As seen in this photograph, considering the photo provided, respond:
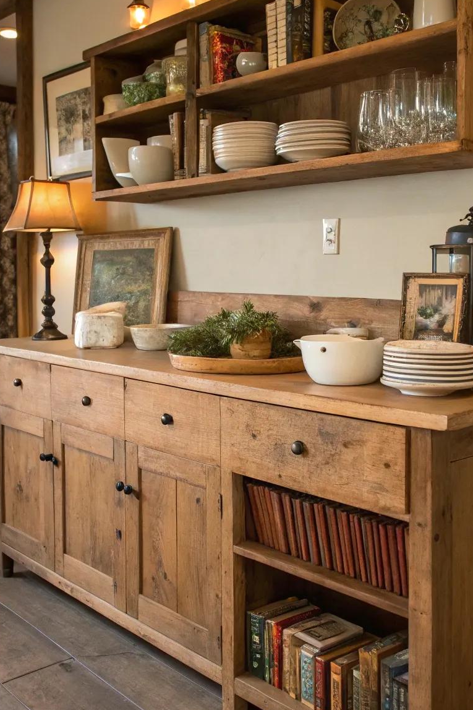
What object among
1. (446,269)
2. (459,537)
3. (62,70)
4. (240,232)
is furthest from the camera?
(62,70)

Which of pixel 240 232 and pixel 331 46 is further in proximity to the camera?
pixel 240 232

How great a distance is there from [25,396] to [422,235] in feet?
4.96

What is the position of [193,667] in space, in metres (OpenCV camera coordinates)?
(-0.12, 0.85, 2.07)

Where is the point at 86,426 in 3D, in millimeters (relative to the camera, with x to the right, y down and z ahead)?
(-484, 229, 2393)

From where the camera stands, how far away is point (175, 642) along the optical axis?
6.96 feet

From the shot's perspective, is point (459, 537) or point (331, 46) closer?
point (459, 537)

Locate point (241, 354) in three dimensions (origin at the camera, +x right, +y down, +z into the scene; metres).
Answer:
(0.01, 0.00, 2.03)

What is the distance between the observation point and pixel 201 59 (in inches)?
91.4

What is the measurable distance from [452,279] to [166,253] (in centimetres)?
138

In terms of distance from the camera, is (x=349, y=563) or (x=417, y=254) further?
(x=417, y=254)

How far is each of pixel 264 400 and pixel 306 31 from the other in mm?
1075

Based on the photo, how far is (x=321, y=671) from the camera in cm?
176

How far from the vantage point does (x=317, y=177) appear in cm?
215

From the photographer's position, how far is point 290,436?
172 centimetres

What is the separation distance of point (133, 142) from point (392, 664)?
1984 mm

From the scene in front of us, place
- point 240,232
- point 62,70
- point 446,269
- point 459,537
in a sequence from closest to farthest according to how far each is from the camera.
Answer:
point 459,537 → point 446,269 → point 240,232 → point 62,70

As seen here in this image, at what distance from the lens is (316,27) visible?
2.05m

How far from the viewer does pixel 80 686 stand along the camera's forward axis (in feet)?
6.91

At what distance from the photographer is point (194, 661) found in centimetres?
206

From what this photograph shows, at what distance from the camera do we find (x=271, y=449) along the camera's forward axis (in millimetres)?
1776

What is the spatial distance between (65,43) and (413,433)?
8.87 ft

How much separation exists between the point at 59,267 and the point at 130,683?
200 cm
